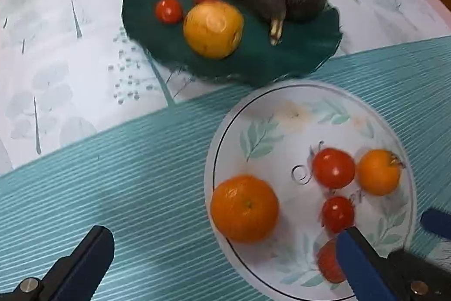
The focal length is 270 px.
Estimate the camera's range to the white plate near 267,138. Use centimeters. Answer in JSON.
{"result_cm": 21.9}
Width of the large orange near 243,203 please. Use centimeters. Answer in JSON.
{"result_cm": 4.4}
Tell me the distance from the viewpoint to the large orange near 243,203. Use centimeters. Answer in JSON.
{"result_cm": 16.1}
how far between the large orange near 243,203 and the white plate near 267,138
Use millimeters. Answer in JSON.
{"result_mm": 76}
